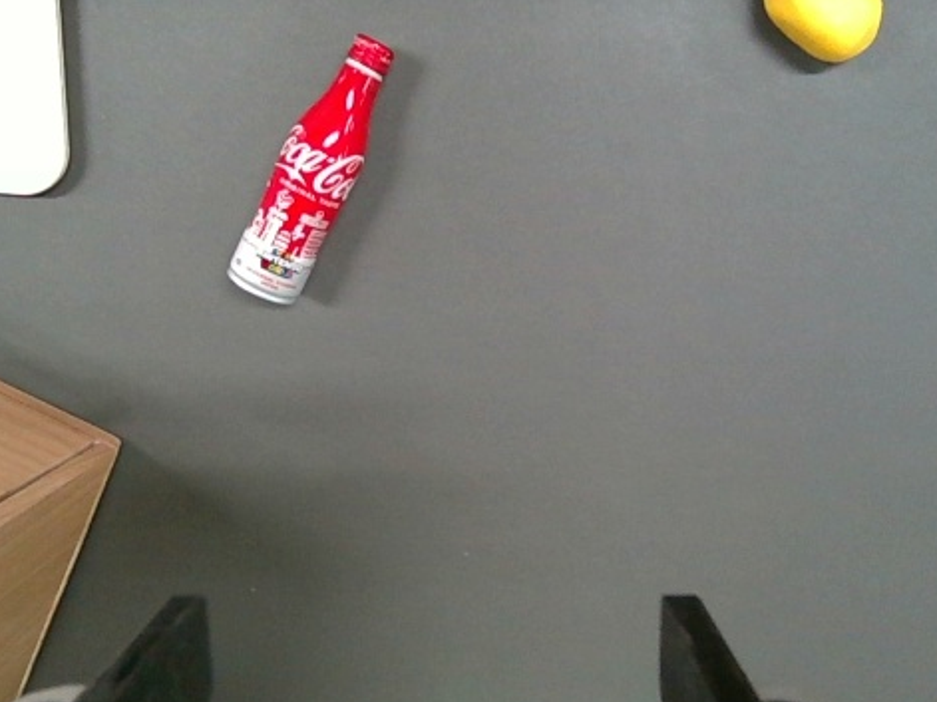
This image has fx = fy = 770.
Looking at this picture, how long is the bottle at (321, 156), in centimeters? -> 18.3 centimetres
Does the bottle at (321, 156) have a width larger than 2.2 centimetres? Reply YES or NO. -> YES
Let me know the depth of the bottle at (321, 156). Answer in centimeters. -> 49.4 centimetres
